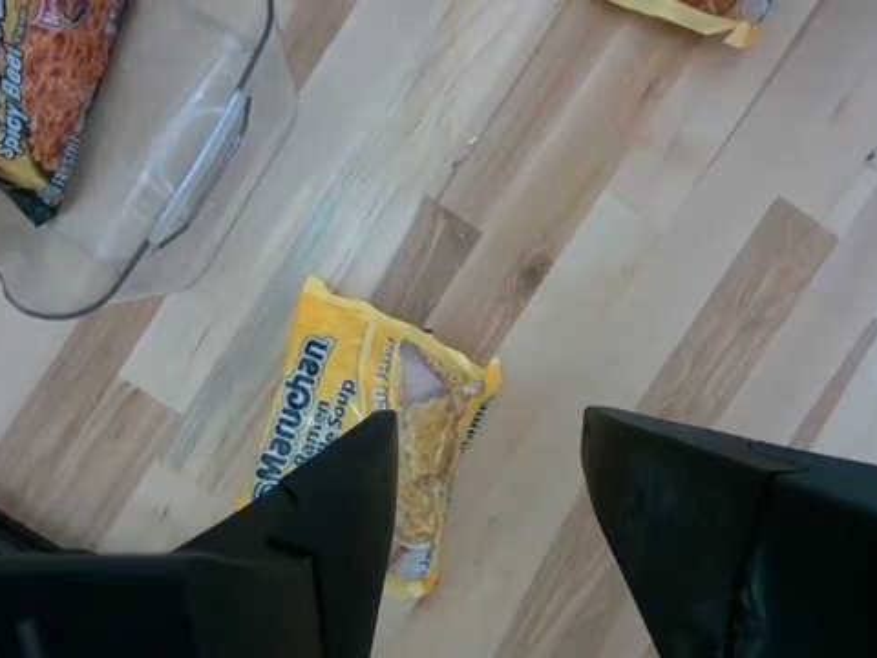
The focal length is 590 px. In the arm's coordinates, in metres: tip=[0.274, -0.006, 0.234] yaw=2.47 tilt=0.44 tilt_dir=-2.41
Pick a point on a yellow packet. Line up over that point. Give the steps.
Yellow packet: pixel (424, 445)
Spot straight below the gripper: (426, 404)
Offset right in the image ≈ -0.001 m
Offset up in the image ≈ -0.020 m
Image right, in the arm's axes = (cos(yaw), sin(yaw)) = (cos(2.47), sin(2.47)) = (-0.783, 0.622)
Image up, in the arm's axes = (-sin(yaw), cos(yaw)) = (-0.622, -0.783)
Move = offset right × image right + offset up × image up = -0.001 × (-0.783, 0.622) + (-0.020) × (-0.622, -0.783) = (0.013, 0.015) m
New position = tip + move = (0.274, -0.006) + (0.013, 0.015) = (0.287, 0.009) m
Distance to move = √(0.013² + 0.015²) = 0.01985 m
Lined up before the move (within 0.02 m)? 0.01985 < 0.02, so yes
